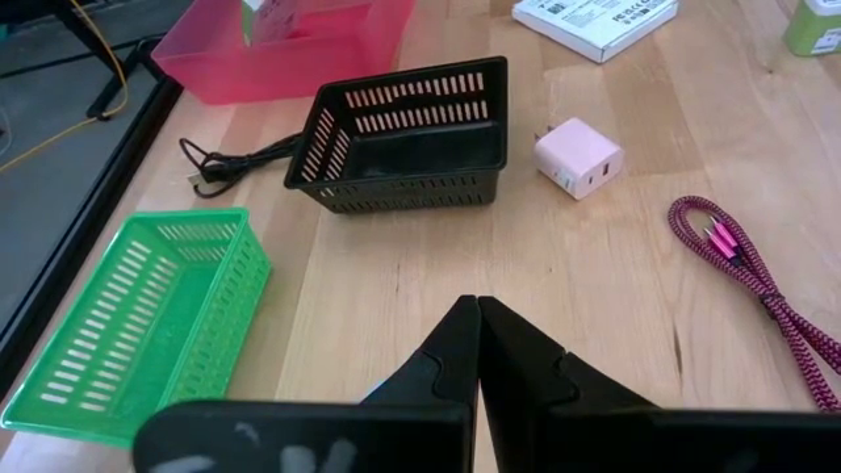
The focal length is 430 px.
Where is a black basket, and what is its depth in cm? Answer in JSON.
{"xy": [404, 146], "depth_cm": 36.2}
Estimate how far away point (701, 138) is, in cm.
29.3
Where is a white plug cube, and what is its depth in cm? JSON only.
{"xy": [580, 157], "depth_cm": 27.9}
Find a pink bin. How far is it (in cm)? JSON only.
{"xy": [339, 46], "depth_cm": 38.2}
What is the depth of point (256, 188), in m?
0.387
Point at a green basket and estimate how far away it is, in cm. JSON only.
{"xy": [141, 352], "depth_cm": 31.4}
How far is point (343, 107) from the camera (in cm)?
35.8
